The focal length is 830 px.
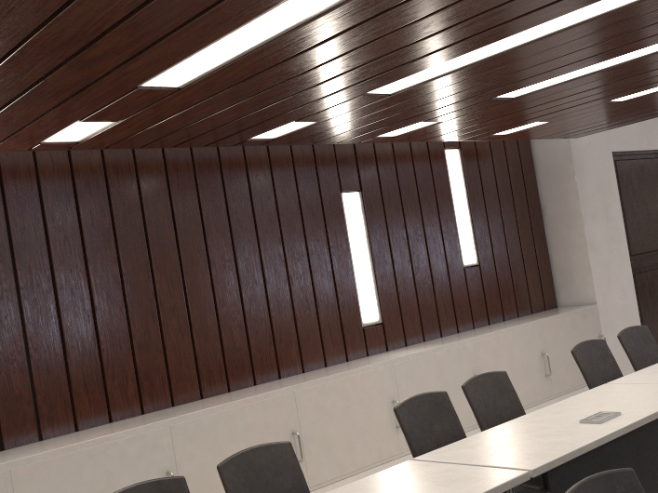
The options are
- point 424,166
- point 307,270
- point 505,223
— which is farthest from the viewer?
point 505,223

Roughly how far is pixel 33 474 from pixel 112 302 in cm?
121

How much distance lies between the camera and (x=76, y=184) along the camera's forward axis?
196 inches

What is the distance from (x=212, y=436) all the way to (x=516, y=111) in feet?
9.62

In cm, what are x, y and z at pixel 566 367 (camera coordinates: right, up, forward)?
(211, -108, 740)

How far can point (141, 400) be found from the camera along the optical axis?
509 centimetres

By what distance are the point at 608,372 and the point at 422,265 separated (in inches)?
87.6

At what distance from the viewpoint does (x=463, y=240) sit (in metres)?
7.36

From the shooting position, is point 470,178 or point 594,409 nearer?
point 594,409

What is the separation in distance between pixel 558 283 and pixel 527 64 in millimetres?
4322

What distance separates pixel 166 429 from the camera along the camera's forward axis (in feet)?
15.4

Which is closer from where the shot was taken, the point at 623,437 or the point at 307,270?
the point at 623,437

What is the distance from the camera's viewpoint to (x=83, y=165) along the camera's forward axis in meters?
5.02

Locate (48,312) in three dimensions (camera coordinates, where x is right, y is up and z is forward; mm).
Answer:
(-1635, -383, 4755)

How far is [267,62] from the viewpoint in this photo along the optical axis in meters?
3.35

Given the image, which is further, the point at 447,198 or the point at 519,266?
the point at 519,266

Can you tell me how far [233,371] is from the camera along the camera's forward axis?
18.2 feet

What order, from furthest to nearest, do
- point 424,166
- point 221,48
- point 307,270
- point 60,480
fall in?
1. point 424,166
2. point 307,270
3. point 60,480
4. point 221,48

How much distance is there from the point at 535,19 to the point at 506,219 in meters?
4.55

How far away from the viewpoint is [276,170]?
603 cm

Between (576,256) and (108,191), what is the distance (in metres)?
4.73

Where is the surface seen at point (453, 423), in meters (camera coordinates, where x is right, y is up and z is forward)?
(0.60, -0.86, 4.01)

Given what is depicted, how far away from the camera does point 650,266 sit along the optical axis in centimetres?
873
